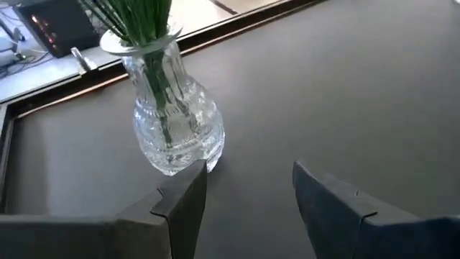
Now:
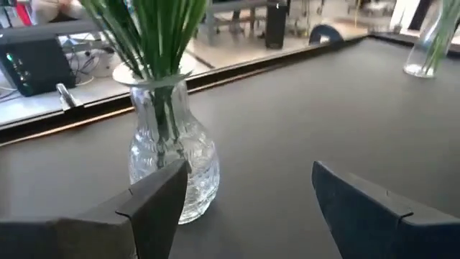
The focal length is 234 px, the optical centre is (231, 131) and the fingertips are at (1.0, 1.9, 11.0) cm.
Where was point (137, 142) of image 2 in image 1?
[139, 109]
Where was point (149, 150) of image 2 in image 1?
[151, 115]
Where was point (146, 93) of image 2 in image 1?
[136, 61]
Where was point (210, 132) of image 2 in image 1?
[216, 89]
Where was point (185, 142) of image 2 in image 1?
[184, 105]
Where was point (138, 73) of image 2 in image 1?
[126, 39]
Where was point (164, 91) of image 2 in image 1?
[154, 55]
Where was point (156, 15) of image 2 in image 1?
out of view
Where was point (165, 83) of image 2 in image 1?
[153, 47]
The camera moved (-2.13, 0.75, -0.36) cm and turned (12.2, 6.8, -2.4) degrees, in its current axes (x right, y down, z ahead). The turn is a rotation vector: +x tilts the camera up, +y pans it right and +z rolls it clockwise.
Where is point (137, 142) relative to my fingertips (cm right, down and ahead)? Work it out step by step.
Same point in image 1: (139, 109)
Lens distortion: small
Without the rotation = (139, 109) rotated by (-12.2, -6.8, 2.4) degrees = (105, 155)
Disparity in x = 105 - 137 = -32 px
Pixels from centre = 105 - 231 = -126 px
Depth = (focal length × move right - pixels from centre × move ahead) / disparity = (234 × (-2.13) - (-126) × (-0.36)) / (-32) = (-498.42 - 45.36) / (-32) = -543.78 / (-32) = 17.0 cm
Right of the camera = (x - centre x) × depth / focal length = (137 - 231) × 17.0 / 234 = -6.8 cm
Down from the camera = (y - centre y) × depth / focal length = (142 - 131) × 17.0 / 234 = 0.8 cm
Offset = (right, down, depth) - fingertips = (-6.8, 0.8, 17.0) - (1.0, 1.9, 11.0) = (-7.8, -1.1, 6.0) cm
Between the fingers? no
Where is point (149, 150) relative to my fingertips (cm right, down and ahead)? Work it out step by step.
Same point in image 1: (151, 115)
Lens distortion: small
Without the rotation = (151, 115) rotated by (-12.2, -6.8, 2.4) degrees = (117, 161)
Disparity in x = 117 - 149 = -32 px
Pixels from centre = 117 - 231 = -114 px
Depth = (focal length × move right - pixels from centre × move ahead) / disparity = (234 × (-2.13) - (-114) × (-0.36)) / (-32) = (-498.42 - 41.04) / (-32) = -539.46 / (-32) = 16.9 cm
Right of the camera = (x - centre x) × depth / focal length = (149 - 231) × 16.9 / 234 = -5.9 cm
Down from the camera = (y - centre y) × depth / focal length = (150 - 131) × 16.9 / 234 = 1.4 cm
Offset = (right, down, depth) - fingertips = (-5.9, 1.4, 16.9) - (1.0, 1.9, 11.0) = (-6.9, -0.5, 5.9) cm
Between the fingers? no
